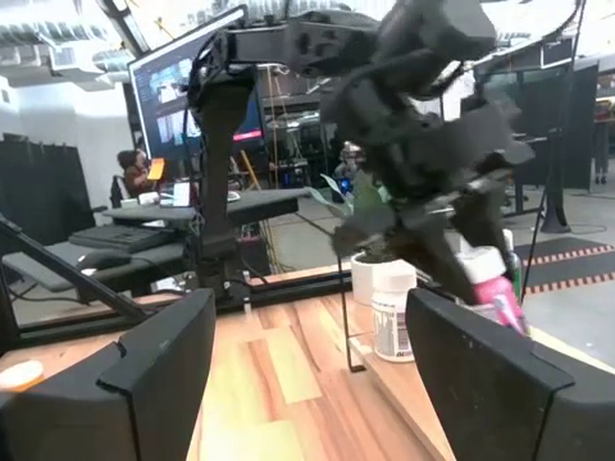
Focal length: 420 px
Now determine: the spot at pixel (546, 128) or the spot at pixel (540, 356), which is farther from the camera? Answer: The spot at pixel (546, 128) lies farther out.
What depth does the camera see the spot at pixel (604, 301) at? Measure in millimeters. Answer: Around 2506 millimetres.
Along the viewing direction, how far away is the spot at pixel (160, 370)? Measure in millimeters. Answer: 67 millimetres from the camera.
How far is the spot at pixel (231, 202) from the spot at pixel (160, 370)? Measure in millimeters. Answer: Best guess: 1156 millimetres.
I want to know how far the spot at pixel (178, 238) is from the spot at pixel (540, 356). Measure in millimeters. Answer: Straight line: 1087 millimetres.
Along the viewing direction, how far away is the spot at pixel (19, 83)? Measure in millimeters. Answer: 4257 millimetres or so.
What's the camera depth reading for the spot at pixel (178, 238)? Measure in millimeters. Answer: It's roughly 1087 millimetres from the lens.
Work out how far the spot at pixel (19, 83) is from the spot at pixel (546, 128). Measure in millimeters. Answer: Looks like 5352 millimetres.
